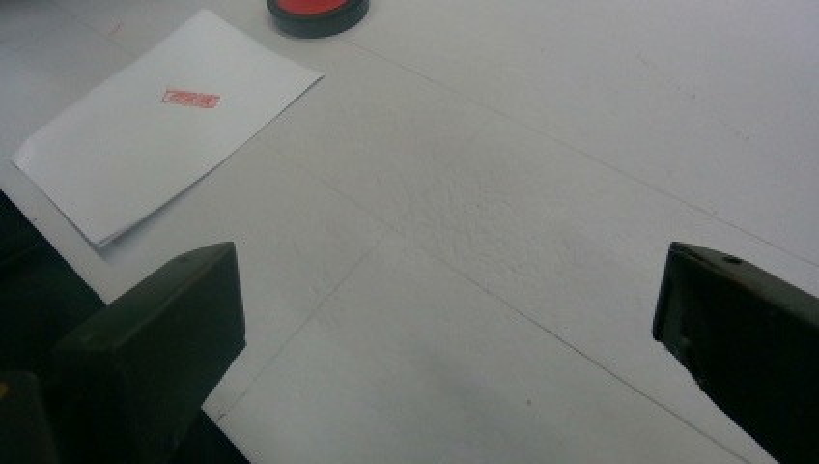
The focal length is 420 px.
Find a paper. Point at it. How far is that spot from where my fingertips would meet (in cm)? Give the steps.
Where the fingertips would meet: at (441, 263), depth ≈ 11.2 cm
Paper: at (155, 124), depth ≈ 24.2 cm
Ahead = object depth - fingertip depth = 24.2 - 11.2 = 13.0 cm
Right of the fingertips ≈ -15.5 cm
Down from the fingertips ≈ -7.1 cm
Distance = sqrt(ahead^2 + right^2 + down^2) = sqrt(13.0^2 + (-15.5)^2 + (-7.1)^2) = 21.4 cm
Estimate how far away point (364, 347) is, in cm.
17.4
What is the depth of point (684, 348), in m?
0.084
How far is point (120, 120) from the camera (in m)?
0.245
